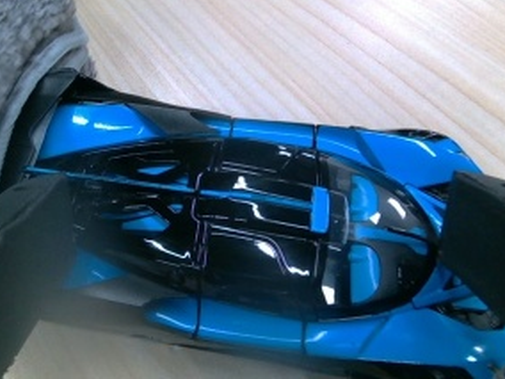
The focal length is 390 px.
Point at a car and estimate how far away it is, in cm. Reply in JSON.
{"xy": [256, 223], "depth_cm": 9.0}
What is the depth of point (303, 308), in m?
0.09
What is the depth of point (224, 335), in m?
0.09
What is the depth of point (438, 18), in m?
0.17
